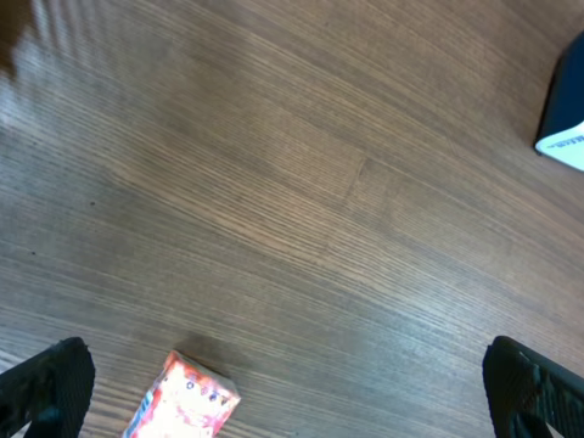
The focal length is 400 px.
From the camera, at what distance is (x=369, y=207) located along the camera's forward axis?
0.314 metres

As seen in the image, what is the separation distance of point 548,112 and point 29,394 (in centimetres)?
41.9

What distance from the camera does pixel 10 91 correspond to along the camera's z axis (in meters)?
0.236

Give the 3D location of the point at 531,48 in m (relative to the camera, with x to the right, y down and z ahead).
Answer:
(0.221, -0.158, 0.362)

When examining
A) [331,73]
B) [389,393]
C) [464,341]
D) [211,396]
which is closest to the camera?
[211,396]

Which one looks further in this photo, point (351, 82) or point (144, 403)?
point (351, 82)

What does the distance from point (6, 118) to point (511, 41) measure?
0.402 m

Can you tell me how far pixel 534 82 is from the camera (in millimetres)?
364

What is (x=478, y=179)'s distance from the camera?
0.347 m

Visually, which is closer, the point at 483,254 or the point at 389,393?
the point at 389,393

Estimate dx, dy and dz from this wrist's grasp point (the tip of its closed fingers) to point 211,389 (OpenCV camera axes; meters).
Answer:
(-0.050, 0.075, 0.155)

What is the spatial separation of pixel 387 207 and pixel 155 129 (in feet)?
0.605

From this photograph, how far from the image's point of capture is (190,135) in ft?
0.884

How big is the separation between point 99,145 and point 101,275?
0.084 metres

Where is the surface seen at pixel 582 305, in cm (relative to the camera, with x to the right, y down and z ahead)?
(29.1, 8.7, 39.2)

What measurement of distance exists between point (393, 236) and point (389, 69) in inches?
5.28

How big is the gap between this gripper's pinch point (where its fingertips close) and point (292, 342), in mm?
210

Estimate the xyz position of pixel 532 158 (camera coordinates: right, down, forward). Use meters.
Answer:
(0.224, -0.056, 0.366)

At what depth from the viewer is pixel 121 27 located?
10.02 inches

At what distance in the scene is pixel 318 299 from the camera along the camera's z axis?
0.992 feet

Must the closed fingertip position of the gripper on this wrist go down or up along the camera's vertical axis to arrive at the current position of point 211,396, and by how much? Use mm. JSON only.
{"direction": "down", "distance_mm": 78}

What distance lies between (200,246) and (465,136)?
0.793ft

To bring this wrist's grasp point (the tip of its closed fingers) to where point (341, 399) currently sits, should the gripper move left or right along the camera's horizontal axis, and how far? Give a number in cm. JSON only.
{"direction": "right", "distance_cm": 4.0}

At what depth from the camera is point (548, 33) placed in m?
0.368

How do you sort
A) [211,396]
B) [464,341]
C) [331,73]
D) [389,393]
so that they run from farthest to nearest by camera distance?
1. [464,341]
2. [389,393]
3. [331,73]
4. [211,396]

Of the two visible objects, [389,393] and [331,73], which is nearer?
[331,73]

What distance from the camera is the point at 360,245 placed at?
312 millimetres
